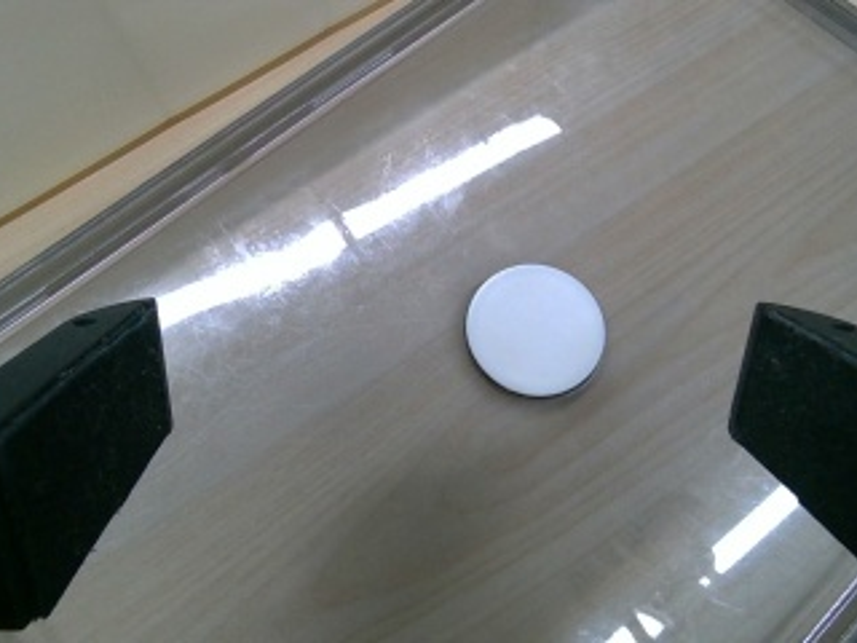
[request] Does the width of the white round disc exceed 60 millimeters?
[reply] Nope.
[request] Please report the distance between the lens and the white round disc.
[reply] 150 millimeters.
